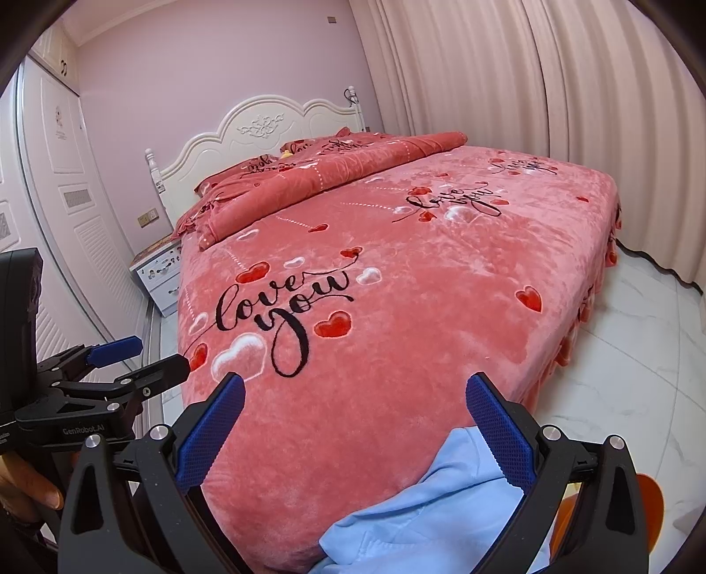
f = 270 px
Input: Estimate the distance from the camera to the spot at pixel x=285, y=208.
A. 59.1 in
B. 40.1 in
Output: B
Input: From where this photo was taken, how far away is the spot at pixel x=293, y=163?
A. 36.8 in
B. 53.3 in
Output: B
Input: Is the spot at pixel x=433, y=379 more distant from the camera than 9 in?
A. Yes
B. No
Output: A
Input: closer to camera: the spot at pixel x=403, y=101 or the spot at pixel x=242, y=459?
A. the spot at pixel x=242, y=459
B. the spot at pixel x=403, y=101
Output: A
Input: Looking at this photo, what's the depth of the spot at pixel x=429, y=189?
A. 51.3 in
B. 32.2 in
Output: B
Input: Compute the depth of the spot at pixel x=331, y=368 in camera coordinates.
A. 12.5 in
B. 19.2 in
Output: A
